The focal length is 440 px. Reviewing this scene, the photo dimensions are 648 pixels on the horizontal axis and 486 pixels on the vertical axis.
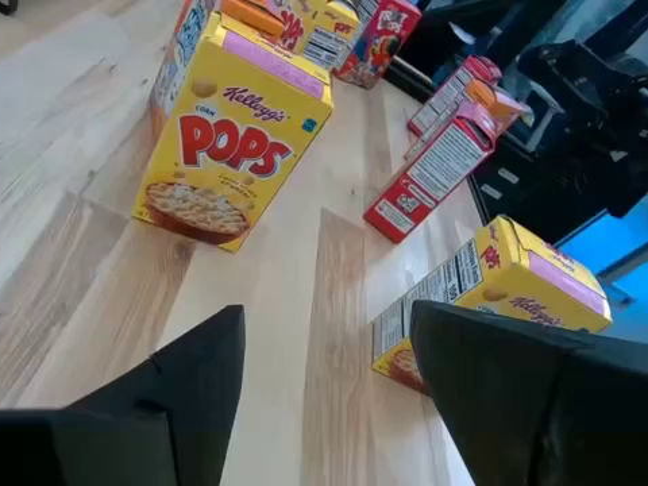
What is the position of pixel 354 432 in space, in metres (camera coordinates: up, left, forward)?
(-0.107, -0.017, 0.247)

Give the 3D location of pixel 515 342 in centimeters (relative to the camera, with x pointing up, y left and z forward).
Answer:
(-1.6, -3.1, 7.3)

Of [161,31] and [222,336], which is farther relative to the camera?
[161,31]

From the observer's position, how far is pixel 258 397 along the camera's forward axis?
0.745ft

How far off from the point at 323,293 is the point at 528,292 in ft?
0.426

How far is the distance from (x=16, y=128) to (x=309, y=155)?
0.817 ft

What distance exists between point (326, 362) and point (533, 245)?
0.135 meters

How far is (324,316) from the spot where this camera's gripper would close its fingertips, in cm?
18.7

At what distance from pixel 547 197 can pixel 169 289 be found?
944mm

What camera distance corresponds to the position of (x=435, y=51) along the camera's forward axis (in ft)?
2.854

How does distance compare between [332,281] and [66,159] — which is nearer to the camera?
[66,159]

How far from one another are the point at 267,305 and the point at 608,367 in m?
0.230

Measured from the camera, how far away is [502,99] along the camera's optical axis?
1.662ft

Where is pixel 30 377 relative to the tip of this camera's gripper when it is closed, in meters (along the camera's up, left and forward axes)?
(-0.036, 0.123, 0.062)

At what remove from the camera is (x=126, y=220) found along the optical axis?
25.3cm

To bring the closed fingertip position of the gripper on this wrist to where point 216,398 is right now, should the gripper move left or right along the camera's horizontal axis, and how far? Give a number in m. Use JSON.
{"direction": "left", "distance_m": 0.020}

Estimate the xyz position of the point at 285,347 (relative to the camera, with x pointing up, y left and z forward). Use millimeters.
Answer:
(-62, 23, 259)

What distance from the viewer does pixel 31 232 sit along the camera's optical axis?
21.3cm

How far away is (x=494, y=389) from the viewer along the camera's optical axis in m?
0.073

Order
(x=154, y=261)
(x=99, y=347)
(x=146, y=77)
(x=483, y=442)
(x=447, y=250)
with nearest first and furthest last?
(x=483, y=442), (x=99, y=347), (x=154, y=261), (x=146, y=77), (x=447, y=250)

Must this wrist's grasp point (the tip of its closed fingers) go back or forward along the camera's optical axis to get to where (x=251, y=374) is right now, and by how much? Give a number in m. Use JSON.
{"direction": "forward", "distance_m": 0.124}

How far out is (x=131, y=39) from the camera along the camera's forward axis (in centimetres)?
39.0

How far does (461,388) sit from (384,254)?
0.305 meters

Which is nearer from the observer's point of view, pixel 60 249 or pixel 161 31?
pixel 60 249

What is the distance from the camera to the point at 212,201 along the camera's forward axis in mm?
262

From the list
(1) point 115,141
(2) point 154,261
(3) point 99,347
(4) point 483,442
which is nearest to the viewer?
(4) point 483,442

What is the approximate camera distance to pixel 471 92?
502 millimetres
